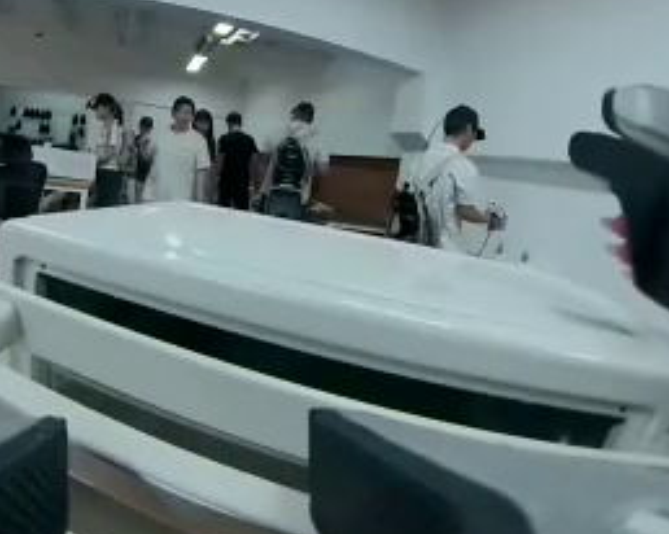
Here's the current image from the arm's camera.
How much distance separates the camera from the handle bar at column 177, row 470? Reply in plain English.
0.3 feet or so.
The surface at column 522, row 1 is how far from the camera? Reply in plain English.
The depth is 8.3 feet.
Next, the distance between the handle bar at column 177, row 470 and the surface at column 322, row 40. Reply in plain English.
About 10.4 feet.
What distance separates the surface at column 9, row 182 from the camera? Reply in plain English.
4.8 feet from the camera.
Could you check which is nearer to the camera, the surface at column 493, row 327 or the surface at column 444, row 198? Reply in plain English.
It looks like the surface at column 493, row 327 is nearer.
Is the surface at column 322, row 40 more than 5 feet from where the picture was taken? Answer yes or no.
yes
In this picture, how far from the camera is the surface at column 512, row 244? Reply in plain English.
Approximately 9.5 feet.
What's the distance to the surface at column 73, row 167 from the camera position? Reply in plain English.
The surface at column 73, row 167 sits about 8.7 feet away.
